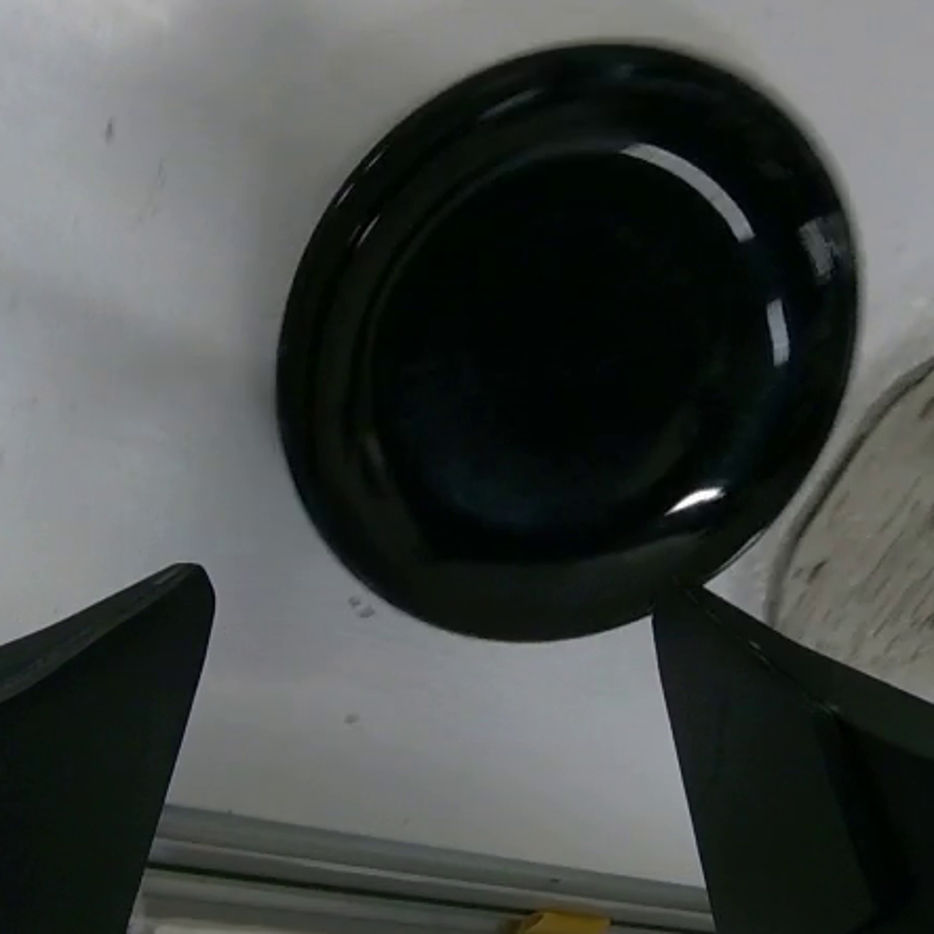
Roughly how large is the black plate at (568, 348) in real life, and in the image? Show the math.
Physical size ≈ 14.7 cm
Edges: (345, 562), (787, 121)
Apparent size = √((787 - 345)² + (562 - 121)²) = 624 px
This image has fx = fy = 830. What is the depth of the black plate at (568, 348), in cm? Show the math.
Depth = focal length × physical size / apparent size = 830 × 14.7 / 624 = 19.6 cm
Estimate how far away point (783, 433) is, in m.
0.227
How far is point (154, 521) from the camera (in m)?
0.207
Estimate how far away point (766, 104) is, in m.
0.185
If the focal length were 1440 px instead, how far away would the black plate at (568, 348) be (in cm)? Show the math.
Depth = focal length × physical size / apparent size = 1440 × 14.7 / 624 = 33.9 cm
